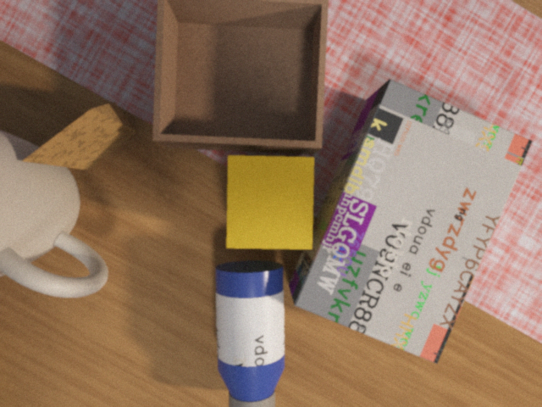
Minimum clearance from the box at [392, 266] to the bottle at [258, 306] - 0.005m
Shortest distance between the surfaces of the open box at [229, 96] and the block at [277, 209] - 0.007m
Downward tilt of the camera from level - 88°
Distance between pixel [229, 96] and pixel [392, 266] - 0.152m
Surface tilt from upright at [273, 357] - 47°
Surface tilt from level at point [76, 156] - 90°
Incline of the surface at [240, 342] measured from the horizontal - 15°
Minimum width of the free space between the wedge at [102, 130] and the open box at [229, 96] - 0.022m
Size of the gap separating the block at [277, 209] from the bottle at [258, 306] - 0.016m
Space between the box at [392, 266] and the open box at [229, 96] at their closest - 0.019m
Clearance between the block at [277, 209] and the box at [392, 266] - 0.004m
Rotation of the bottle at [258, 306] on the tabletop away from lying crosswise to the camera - 89°
